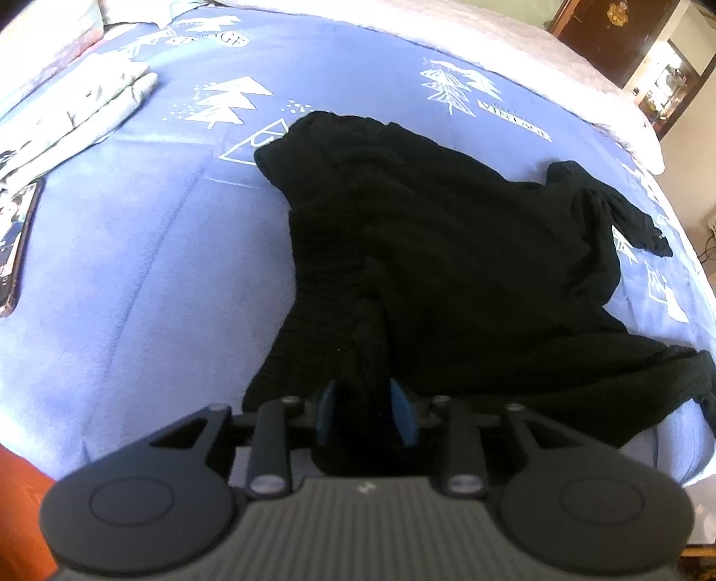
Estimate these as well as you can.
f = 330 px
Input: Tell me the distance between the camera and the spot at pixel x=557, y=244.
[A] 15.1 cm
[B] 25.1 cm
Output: B
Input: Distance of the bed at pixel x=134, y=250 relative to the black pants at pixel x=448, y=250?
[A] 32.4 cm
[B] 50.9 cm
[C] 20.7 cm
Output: C
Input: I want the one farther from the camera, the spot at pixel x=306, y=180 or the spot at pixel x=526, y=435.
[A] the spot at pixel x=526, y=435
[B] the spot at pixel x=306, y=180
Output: B
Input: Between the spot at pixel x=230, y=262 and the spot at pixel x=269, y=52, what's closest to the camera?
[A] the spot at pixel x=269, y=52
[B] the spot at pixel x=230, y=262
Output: B
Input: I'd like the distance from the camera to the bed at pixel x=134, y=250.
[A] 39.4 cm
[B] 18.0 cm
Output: B
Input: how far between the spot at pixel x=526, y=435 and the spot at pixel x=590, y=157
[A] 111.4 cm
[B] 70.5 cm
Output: B
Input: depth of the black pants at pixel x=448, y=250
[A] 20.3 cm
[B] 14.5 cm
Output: A
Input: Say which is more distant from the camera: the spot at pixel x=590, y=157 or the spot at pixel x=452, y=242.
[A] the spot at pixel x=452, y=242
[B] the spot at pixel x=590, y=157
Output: B
